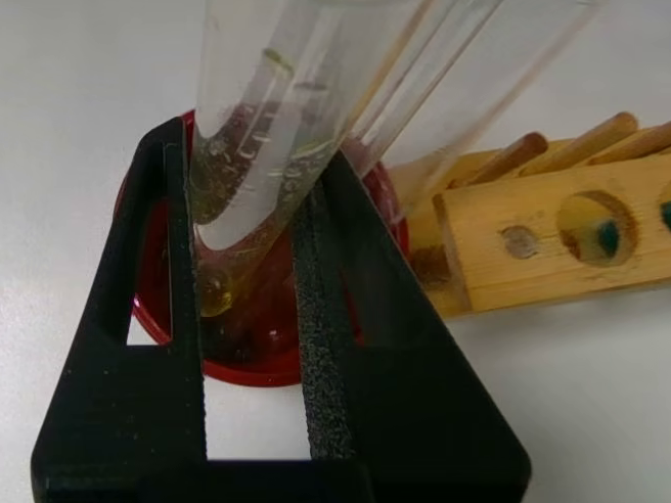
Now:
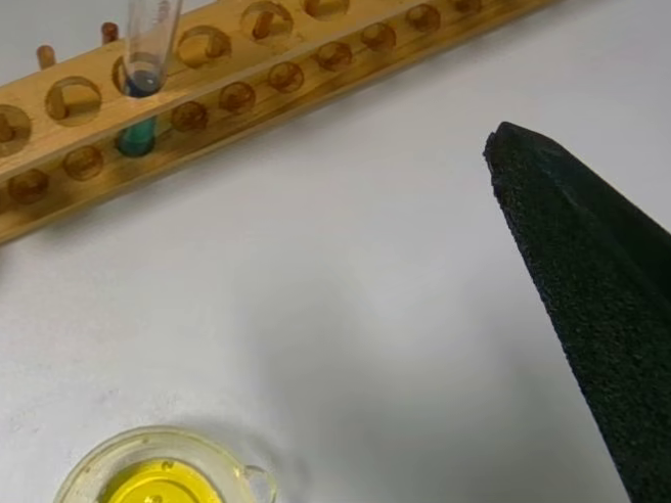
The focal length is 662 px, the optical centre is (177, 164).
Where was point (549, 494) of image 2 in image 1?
out of view
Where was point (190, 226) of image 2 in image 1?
[657, 363]
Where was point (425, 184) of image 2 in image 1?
out of view
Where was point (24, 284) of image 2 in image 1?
hidden
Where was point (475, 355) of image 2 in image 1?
out of view
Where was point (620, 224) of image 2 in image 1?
on the gripper
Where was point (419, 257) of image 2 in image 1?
out of view
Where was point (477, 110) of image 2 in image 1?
out of view
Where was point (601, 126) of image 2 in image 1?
out of view
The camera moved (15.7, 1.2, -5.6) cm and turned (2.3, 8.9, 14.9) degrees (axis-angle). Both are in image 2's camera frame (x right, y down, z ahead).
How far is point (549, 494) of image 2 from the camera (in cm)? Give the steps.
In image 1: out of view, so can't triangulate
Depth by eye ≈ 30.1 cm
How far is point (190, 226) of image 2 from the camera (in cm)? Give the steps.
In image 1: (657, 363)
Lens distortion: small
Corrected for the turn = (657, 363) rotated by (-2.3, -8.9, -14.9) degrees = (553, 265)
Disparity in x = 553 − 190 = 363 px
Pixels from centre = 553 − 177 = 376 px
Depth = (focal length × move right − pixels from centre × move ahead) ÷ disparity = (662 × 15.7 − 376 × (-5.6)) ÷ 363 = (10393.4 − (-2105.6)) ÷ 363 = 12499 ÷ 363 = 34.4 cm
